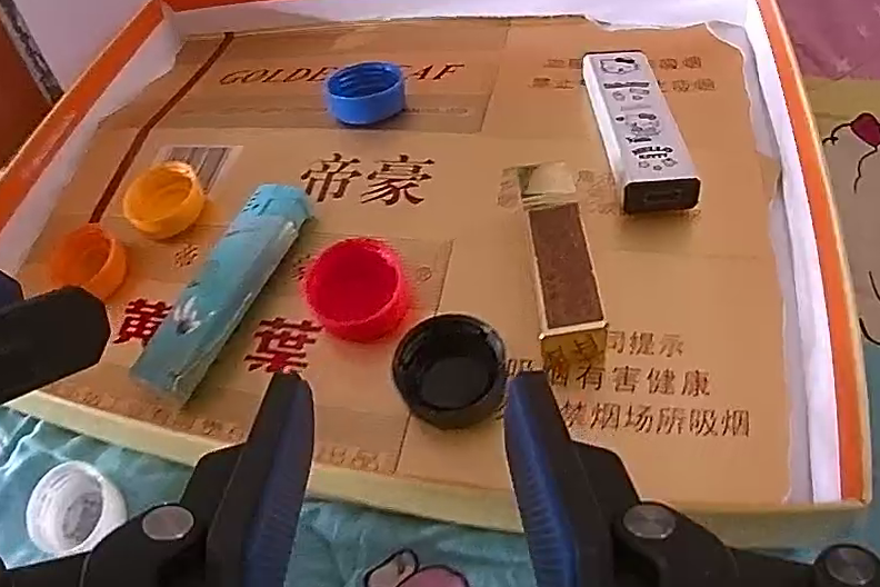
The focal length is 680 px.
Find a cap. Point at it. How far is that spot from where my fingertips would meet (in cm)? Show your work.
Where the fingertips would meet: pixel (420, 403), depth: about 12.9 cm
Cap: pixel (449, 364), depth: about 18.0 cm
Ahead = object depth - fingertip depth = 18.0 - 12.9 = 5.1 cm
Right of the fingertips: about 0.8 cm
Down from the fingertips: about 0.3 cm
Total distance = sqrt(ahead^2 + right^2 + down^2) = sqrt(5.1^2 + 0.8^2 + 0.3^2) = 5.2 cm
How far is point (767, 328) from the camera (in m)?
0.174
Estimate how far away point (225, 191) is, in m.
0.251
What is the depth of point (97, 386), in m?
0.205
